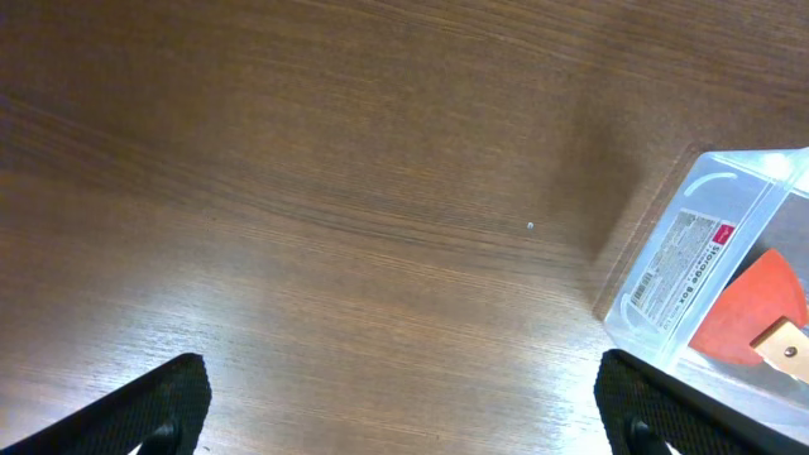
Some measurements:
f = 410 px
> Check whether the wooden handle sits less than 200 mm away from the jaw tips. (yes/no)
No.
> how far left or right do the fingers have to go to be in line with the container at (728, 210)
Use millimeters. Reply in plain English.
The lateral move that lines the hand up with the container is 203 mm right.
> How far does the TCP still need to travel forward to reach the level of the container, in millimeters? Reply in plain English.
The gripper's remaining advance to be level with the container is 164 mm.
